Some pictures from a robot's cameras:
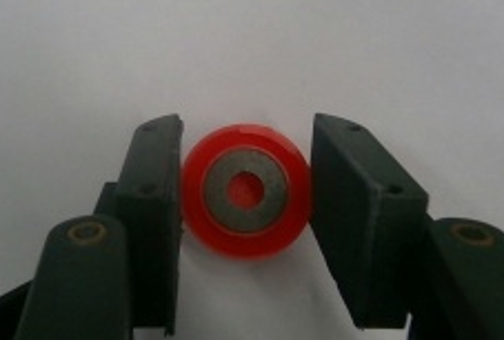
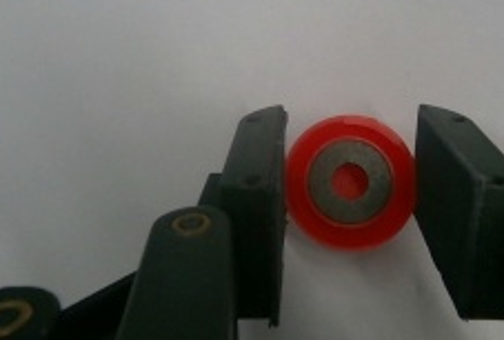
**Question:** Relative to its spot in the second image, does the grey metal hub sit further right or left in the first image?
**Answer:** left

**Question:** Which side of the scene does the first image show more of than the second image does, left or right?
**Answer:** right

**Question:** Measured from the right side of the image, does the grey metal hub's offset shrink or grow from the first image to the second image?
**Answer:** shrink

